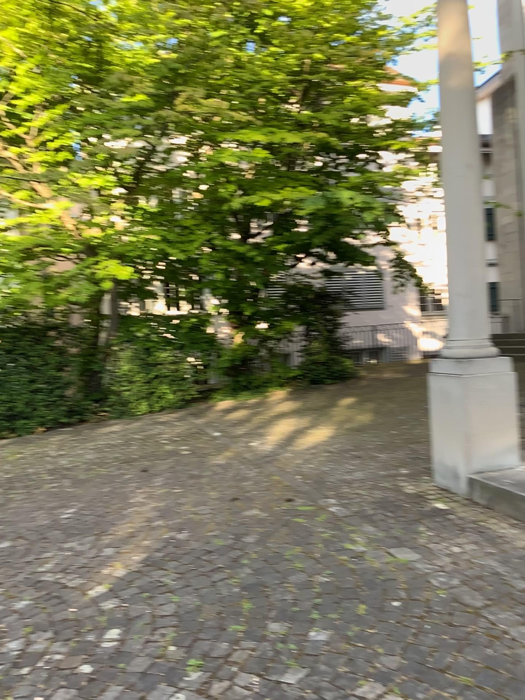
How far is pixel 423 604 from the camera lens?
246 cm

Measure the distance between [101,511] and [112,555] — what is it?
1.03 m

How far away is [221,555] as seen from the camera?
3211 mm

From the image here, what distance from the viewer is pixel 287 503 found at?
13.2 ft

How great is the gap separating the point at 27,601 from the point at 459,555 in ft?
7.17

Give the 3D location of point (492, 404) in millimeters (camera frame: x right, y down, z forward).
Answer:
(1564, 423, 3941)

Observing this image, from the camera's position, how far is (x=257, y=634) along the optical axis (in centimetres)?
236

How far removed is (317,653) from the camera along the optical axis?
2.19 metres

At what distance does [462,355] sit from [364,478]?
1.21 m

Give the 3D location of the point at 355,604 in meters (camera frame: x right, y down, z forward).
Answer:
(0.41, 1.14, 2.52)

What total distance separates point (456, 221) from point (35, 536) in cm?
363

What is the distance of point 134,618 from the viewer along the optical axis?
2605 millimetres

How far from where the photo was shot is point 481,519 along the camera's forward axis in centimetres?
341

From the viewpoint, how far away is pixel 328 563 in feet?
9.73

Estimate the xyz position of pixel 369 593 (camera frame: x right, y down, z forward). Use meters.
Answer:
(0.48, 1.13, 2.61)

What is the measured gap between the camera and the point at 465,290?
3.98 m
